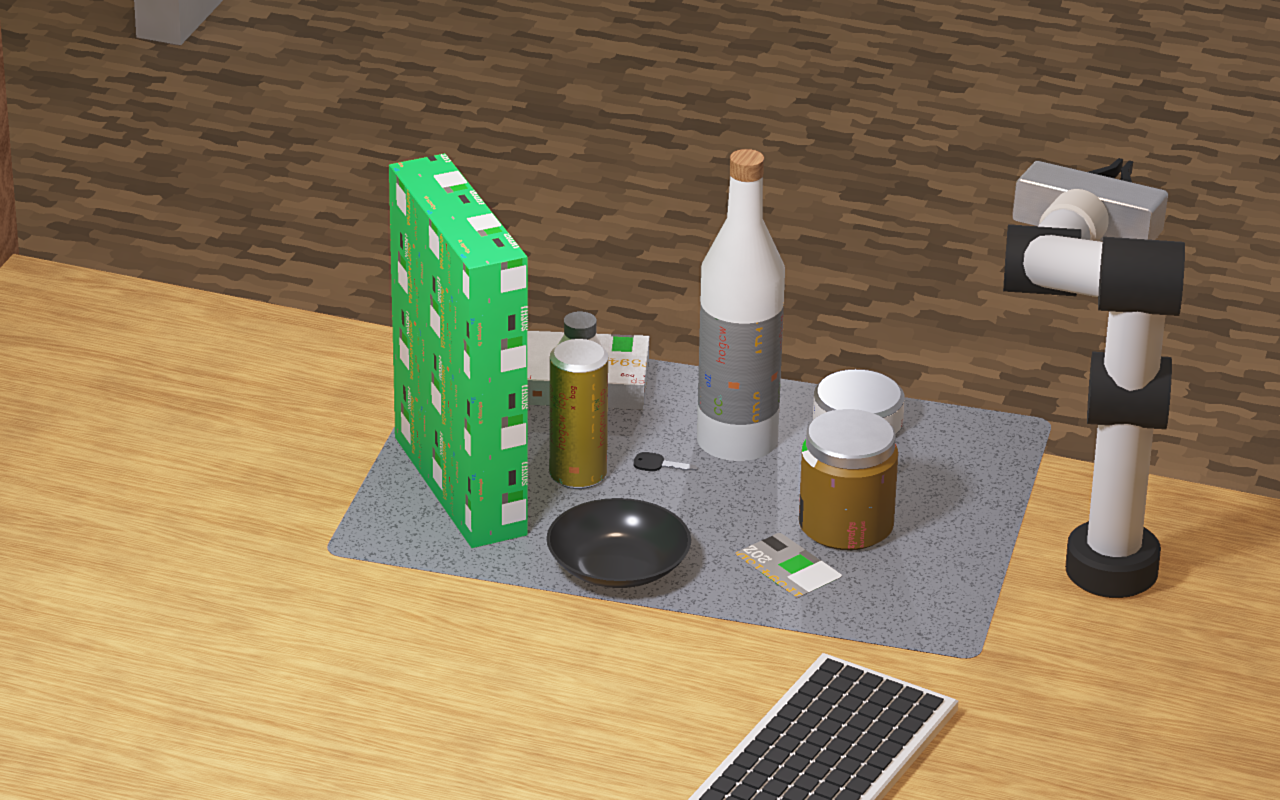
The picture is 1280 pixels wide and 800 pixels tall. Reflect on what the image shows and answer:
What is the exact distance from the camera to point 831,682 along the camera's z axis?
3374mm

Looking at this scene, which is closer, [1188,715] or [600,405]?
[1188,715]

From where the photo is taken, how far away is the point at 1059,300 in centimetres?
573.6

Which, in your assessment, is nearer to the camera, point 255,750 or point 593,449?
point 255,750

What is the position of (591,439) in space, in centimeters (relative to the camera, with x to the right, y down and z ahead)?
(-4.4, 3.6, 361.1)

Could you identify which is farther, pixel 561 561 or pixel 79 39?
pixel 79 39

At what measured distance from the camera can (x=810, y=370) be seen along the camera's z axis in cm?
556.8

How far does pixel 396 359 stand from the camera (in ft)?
11.979

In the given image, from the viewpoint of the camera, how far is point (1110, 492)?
3.470 metres

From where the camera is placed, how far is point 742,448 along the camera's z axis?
367.7 cm

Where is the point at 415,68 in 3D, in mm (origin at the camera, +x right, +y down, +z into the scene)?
(-356, -525, 6300)

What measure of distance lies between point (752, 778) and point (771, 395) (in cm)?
50.9

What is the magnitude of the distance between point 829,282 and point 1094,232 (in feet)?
6.638

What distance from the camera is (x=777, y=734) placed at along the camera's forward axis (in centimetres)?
331.2

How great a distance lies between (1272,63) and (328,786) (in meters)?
3.445

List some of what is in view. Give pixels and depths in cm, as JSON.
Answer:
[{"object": "can", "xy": [578, 413], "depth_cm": 359.2}, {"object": "key", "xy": [657, 463], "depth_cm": 367.4}]

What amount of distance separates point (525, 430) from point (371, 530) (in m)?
0.180

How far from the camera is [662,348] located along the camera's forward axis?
5.611m
